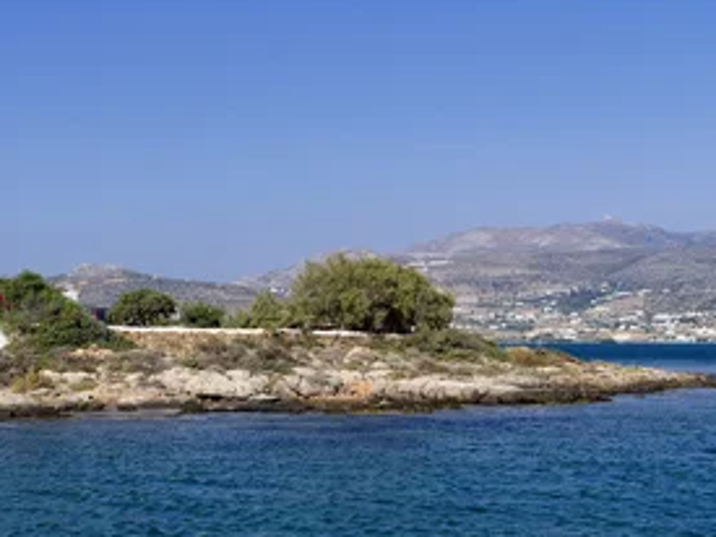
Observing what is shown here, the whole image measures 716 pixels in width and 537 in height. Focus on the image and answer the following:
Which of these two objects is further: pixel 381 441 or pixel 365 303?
pixel 365 303

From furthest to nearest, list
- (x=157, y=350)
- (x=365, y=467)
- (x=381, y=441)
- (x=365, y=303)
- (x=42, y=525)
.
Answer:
(x=365, y=303), (x=157, y=350), (x=381, y=441), (x=365, y=467), (x=42, y=525)

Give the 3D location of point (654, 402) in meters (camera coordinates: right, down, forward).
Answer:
(12.84, 5.91, 50.46)

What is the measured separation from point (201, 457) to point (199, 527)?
947 centimetres

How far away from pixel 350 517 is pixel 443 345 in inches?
1555

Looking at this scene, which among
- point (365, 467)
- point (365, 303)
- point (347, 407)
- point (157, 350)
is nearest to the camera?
point (365, 467)

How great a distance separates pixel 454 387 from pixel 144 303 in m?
23.0

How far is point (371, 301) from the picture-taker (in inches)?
2488

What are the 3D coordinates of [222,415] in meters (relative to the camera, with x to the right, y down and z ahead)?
(-4.88, 5.33, 39.72)

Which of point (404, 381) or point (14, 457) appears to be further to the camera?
point (404, 381)

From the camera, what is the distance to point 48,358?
153 ft

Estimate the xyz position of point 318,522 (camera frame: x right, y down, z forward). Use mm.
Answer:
(-718, 4650, 20258)

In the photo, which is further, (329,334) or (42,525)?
(329,334)

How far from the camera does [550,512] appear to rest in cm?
2176

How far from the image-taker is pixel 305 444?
105ft

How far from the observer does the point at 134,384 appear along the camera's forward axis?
144 ft

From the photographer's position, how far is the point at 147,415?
38910mm

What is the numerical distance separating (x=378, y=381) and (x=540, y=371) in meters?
12.9

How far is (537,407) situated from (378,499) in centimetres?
2366

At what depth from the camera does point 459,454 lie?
30.4 meters

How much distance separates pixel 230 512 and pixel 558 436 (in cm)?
1704

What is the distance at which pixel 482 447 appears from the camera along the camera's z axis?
32.2 m

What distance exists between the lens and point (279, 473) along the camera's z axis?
86.7ft
